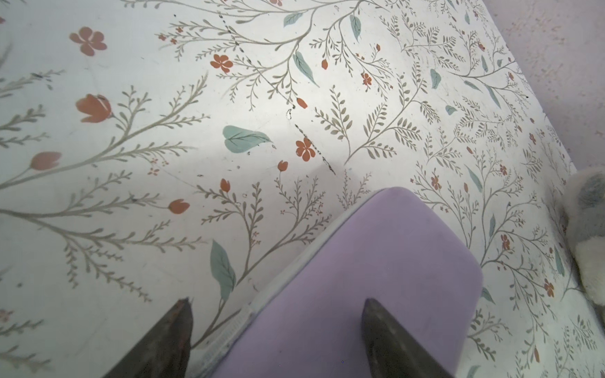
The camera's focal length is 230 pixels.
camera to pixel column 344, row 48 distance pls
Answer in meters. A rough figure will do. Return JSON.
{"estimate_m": 0.22}
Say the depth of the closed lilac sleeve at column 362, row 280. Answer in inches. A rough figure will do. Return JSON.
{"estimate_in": 5}
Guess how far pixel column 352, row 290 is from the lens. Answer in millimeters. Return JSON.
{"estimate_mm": 111}
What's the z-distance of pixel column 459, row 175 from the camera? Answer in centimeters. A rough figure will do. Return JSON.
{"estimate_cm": 26}
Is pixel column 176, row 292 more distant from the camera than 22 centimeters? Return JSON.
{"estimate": false}
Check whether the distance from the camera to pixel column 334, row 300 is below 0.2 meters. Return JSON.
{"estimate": true}
